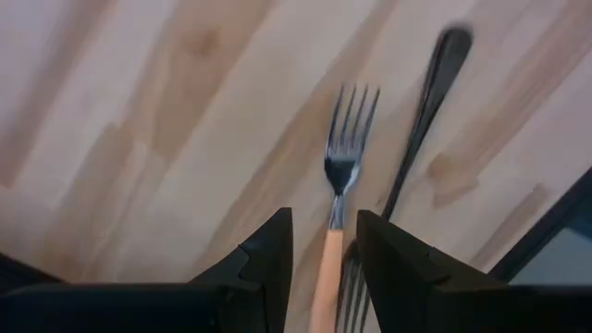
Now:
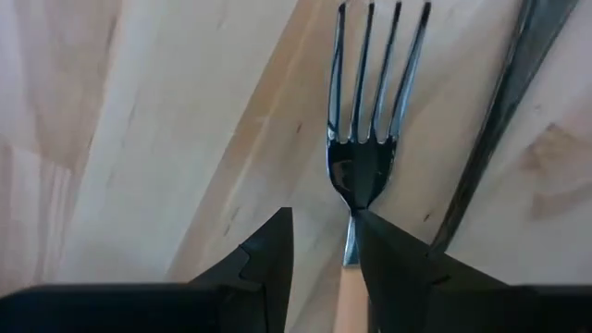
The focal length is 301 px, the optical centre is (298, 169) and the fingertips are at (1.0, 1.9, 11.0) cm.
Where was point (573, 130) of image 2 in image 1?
[450, 158]
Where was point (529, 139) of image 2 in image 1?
[430, 160]
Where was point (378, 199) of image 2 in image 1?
[351, 189]
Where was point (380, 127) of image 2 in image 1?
[355, 145]
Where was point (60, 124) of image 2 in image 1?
[171, 127]
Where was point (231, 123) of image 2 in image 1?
[272, 139]
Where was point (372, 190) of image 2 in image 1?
[348, 184]
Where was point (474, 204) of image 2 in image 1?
[402, 197]
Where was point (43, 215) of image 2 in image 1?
[135, 189]
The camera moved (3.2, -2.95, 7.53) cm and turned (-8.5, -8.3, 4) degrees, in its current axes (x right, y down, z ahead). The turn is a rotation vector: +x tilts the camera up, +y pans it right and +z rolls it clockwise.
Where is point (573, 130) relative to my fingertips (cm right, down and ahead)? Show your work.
Match in image 1: (450, 158)
Lens distortion: small
Corrected for the turn = (450, 158) rotated by (8.5, 8.3, -4) degrees = (510, 96)
Shift in x = 510 - 573 = -63 px
Pixels from centre = 510 - 298 = 212 px
Depth = (focal length * move right - pixels from centre * move ahead) / shift = (301 * 3.2 - 212 * 7.53) / (-63) = (963.2 - 1596.36) / (-63) = -633.16 / (-63) = 10.1 cm
Right of the camera: about 9.4 cm
Down from the camera: about -1.3 cm
From the fingertips = (right, down, depth) - fingertips = (9.4, -1.3, 10.1) - (1.0, 1.9, 11.0) = (8.4, -3.2, -0.9) cm
Between the fingers? no
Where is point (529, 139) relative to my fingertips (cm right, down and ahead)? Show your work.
Match in image 1: (430, 160)
Lens distortion: small
Corrected for the turn = (430, 160) rotated by (8.5, 8.3, -4) degrees = (486, 100)
Shift in x = 486 - 529 = -43 px
Pixels from centre = 486 - 298 = 188 px
Depth = (focal length * move right - pixels from centre * move ahead) / shift = (301 * 3.2 - 188 * 7.53) / (-43) = (963.2 - 1415.64) / (-43) = -452.44 / (-43) = 10.5 cm
Right of the camera: about 8.2 cm
Down from the camera: about -1.1 cm
From the fingertips = (right, down, depth) - fingertips = (8.2, -1.1, 10.5) - (1.0, 1.9, 11.0) = (7.2, -3.0, -0.5) cm
Between the fingers? no
